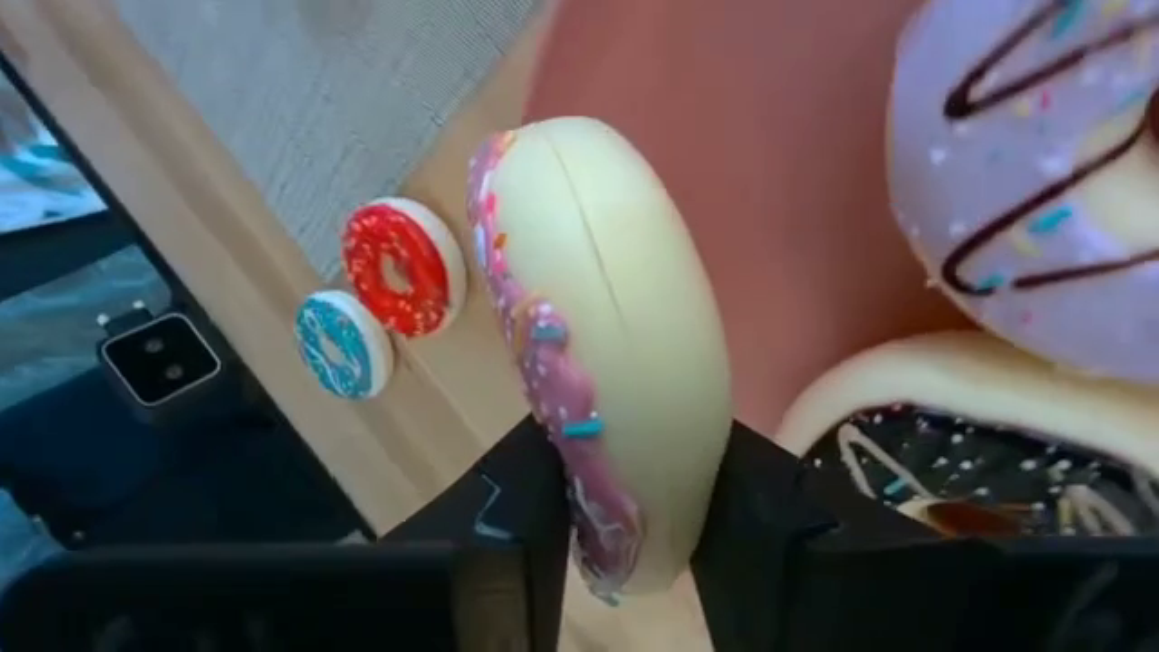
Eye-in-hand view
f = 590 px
If the pink-frosted donut at (607, 381) stays put, which way does the chocolate donut at (960, 471) go to reach it, right or left?
Left

Is the pink-frosted donut at (607, 381) wider than 3 inches across? Yes or no?
No

